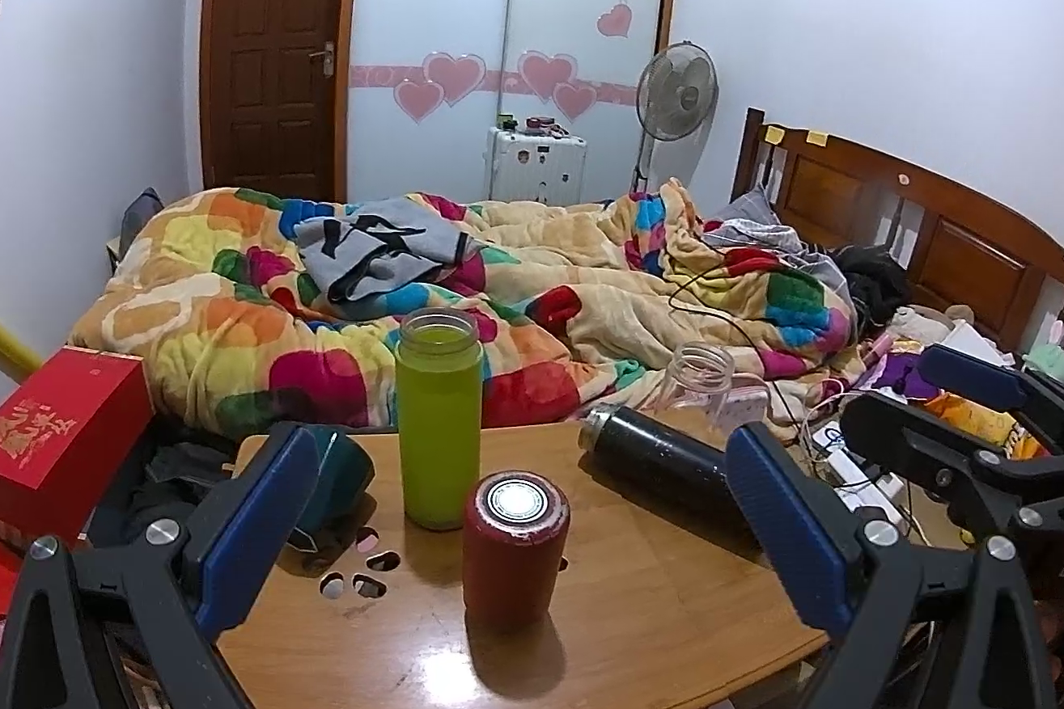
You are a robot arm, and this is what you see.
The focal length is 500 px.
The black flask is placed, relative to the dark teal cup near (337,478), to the right in this shot.
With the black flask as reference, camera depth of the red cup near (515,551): closer.
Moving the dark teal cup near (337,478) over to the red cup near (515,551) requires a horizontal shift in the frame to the right.
